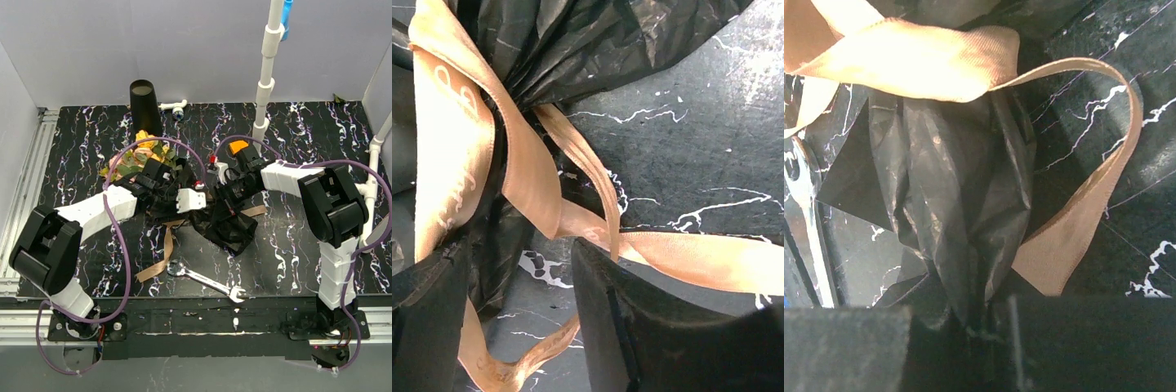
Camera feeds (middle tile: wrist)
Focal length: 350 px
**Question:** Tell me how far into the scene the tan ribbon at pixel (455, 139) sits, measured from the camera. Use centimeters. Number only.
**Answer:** 10.0

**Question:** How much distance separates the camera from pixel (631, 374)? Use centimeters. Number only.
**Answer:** 6.8

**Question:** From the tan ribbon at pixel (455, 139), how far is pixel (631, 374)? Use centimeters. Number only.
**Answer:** 7.6

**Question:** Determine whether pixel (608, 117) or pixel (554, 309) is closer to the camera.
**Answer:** pixel (608, 117)

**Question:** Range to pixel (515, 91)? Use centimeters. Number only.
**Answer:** 12.1

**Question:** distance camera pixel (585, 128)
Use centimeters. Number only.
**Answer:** 16.4

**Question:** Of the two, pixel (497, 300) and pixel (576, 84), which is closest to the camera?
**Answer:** pixel (576, 84)

